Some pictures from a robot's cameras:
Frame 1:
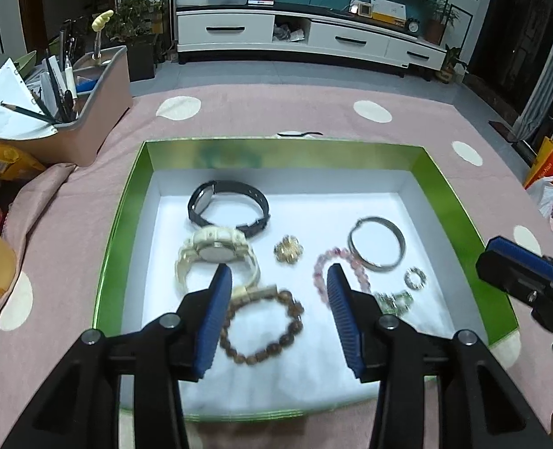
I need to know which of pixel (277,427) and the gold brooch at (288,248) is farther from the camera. The gold brooch at (288,248).
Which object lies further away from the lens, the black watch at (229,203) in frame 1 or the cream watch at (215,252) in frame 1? The black watch.
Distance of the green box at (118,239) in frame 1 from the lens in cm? Approximately 15.8 centimeters.
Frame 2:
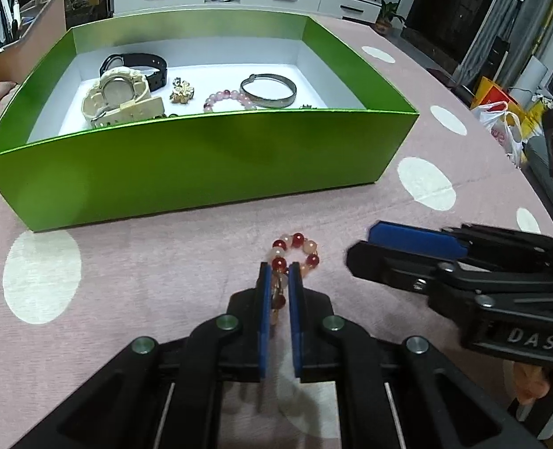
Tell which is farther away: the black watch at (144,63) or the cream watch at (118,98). The black watch.
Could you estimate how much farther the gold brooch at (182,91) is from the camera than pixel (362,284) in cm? Approximately 5.1 centimeters.
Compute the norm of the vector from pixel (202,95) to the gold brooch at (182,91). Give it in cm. Approximately 2.5 centimeters.
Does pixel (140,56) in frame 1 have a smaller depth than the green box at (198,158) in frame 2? No.
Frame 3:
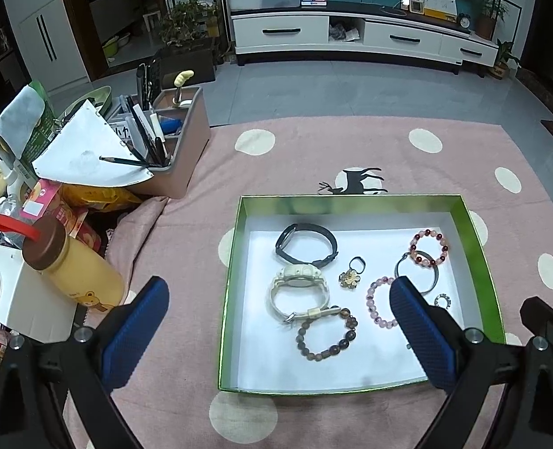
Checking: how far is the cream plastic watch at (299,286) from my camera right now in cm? Approximately 30.7 centimeters.
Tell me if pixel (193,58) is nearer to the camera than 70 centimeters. No.
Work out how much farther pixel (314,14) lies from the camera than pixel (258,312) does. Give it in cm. Approximately 96.7 centimeters.
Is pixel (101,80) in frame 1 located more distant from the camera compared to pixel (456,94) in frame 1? No.
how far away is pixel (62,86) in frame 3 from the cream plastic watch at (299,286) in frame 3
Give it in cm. Approximately 289.9 centimeters.
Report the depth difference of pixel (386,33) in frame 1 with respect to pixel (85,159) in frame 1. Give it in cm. Approximately 116.4 centimeters.
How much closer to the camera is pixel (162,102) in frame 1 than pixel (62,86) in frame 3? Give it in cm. 138.7 centimeters.
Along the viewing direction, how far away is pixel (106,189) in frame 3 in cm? Approximately 32.8 centimeters.
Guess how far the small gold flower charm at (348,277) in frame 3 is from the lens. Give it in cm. Approximately 30.7 centimeters.
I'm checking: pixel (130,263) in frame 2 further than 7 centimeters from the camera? Yes.
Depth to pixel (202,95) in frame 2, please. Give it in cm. Approximately 23.7 centimeters.
